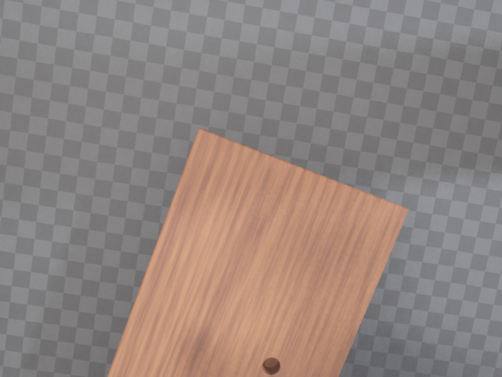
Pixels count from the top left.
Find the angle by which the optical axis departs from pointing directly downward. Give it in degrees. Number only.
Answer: 7
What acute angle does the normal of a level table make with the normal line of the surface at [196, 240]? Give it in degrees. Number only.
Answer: 0
